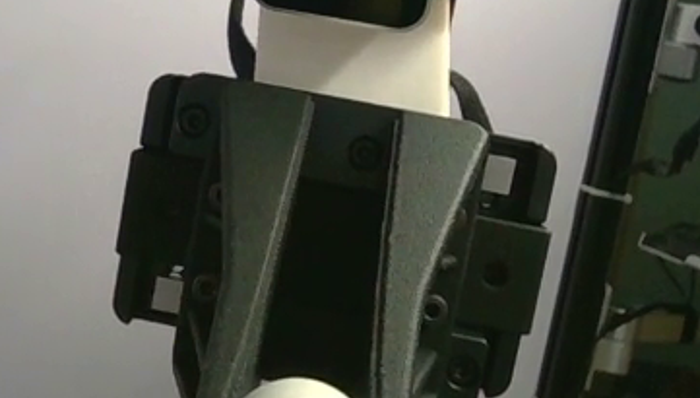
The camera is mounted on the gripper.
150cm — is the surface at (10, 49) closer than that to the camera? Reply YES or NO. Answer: YES
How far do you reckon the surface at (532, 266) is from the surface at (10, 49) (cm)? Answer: 59.1cm
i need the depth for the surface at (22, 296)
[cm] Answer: 72.8cm
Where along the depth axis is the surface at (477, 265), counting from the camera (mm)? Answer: 223mm
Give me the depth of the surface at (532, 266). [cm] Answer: 22.7cm
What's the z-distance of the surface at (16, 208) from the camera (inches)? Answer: 28.1in
